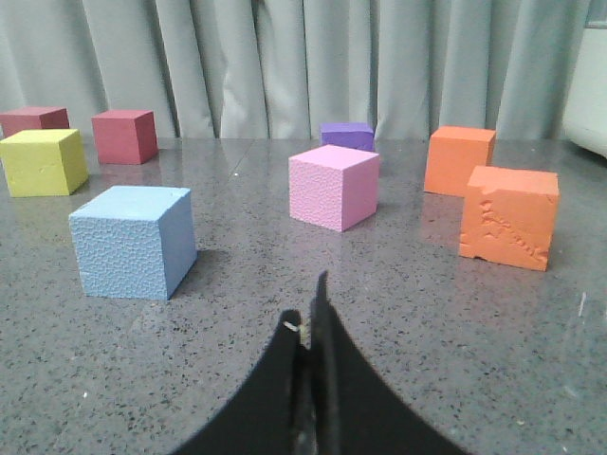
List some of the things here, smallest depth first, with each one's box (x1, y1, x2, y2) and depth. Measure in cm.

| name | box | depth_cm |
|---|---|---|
| light blue cube | [69, 186, 197, 300] | 30.4 |
| orange cube | [459, 166, 560, 271] | 34.7 |
| pink cube | [289, 145, 379, 231] | 40.7 |
| orange cube | [424, 126, 496, 197] | 48.9 |
| yellow cube | [0, 129, 88, 197] | 49.5 |
| purple cube | [321, 122, 375, 152] | 53.9 |
| white rounded object | [563, 28, 607, 157] | 59.7 |
| pink cube | [92, 110, 158, 164] | 61.1 |
| pink cube | [0, 106, 70, 138] | 63.6 |
| gray curtain | [0, 0, 588, 138] | 74.7 |

